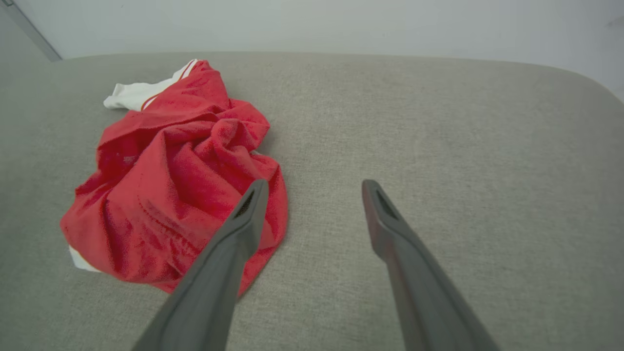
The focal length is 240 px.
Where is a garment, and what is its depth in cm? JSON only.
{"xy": [165, 180], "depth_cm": 14.3}
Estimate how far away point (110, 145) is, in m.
0.167
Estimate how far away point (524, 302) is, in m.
0.159
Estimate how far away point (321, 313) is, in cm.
16.5
